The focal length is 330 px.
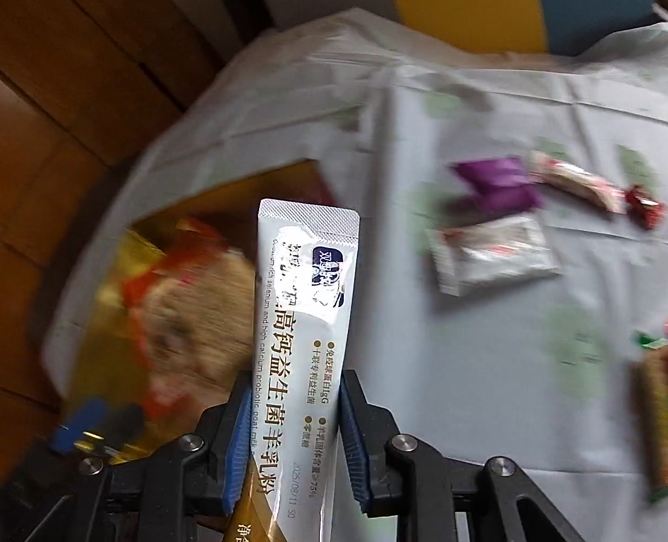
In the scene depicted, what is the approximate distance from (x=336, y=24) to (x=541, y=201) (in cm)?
62.4

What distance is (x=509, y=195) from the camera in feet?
0.656

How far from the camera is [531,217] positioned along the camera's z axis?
0.195m

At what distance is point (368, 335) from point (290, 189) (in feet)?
0.476

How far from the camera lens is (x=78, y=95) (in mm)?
705

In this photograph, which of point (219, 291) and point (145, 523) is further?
point (219, 291)

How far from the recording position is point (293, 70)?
0.461 meters

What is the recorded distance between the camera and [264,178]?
27.5cm

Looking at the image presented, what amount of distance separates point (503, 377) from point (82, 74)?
1.247 metres

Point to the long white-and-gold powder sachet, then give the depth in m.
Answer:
(297, 345), 0.108 m

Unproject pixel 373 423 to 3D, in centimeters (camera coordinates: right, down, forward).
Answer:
(1.2, 4.4, 8.9)

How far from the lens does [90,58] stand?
2.315 feet

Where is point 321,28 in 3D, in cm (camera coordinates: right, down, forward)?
(-1.0, -53.4, 59.0)

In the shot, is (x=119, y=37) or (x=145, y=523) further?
(x=119, y=37)

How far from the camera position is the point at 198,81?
44.47 inches

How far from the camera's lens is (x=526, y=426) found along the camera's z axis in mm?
144

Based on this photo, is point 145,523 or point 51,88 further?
point 51,88

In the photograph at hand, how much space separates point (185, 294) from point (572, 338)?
278 mm

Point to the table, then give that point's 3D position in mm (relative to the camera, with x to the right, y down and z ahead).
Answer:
[492, 399], at (89, 69, 159)
